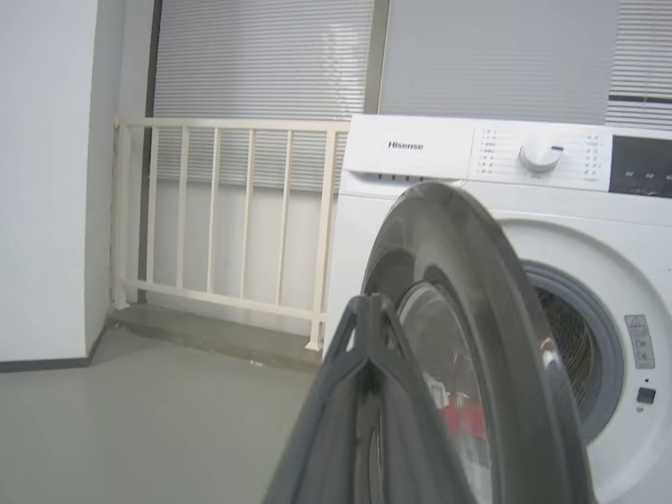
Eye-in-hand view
Could you estimate how far the point at (x=264, y=385) is from the camera in centimeters? No need to be exact. Say it as you would aloud.
Answer: One hundred twenty-one centimetres
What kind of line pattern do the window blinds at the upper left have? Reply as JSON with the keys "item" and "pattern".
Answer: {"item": "window blinds", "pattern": "thin horizontal stripes"}
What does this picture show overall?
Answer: A dark gripper points toward a white front-loading washing machine with its round door open, beside a pale railing and windows with blinds.
Which is closer to where the photo was taken from, the white wall at pixel (x=10, y=176) or the cream railing at pixel (x=225, y=209)?
Answer: The white wall
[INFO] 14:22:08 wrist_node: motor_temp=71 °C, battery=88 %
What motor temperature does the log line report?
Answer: The log line reports a motor temperature of 71 °C.
